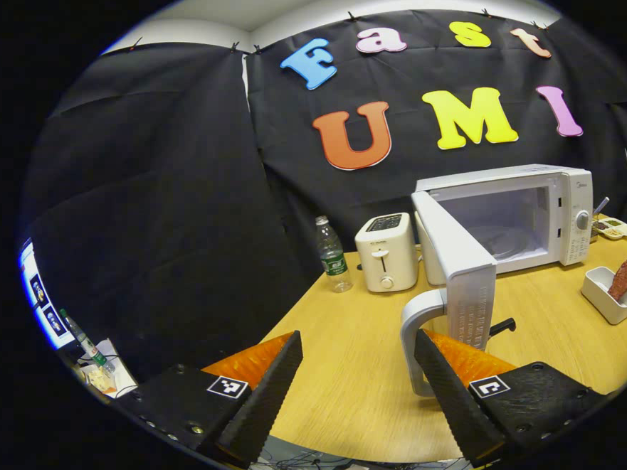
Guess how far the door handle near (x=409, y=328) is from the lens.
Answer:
13.6 cm
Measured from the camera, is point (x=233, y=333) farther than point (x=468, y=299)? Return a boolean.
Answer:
True
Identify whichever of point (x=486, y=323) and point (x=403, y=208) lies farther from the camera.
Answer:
Point (x=403, y=208)
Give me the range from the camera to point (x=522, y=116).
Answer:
47.0 cm
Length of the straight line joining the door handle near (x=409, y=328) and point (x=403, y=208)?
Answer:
70.0 cm
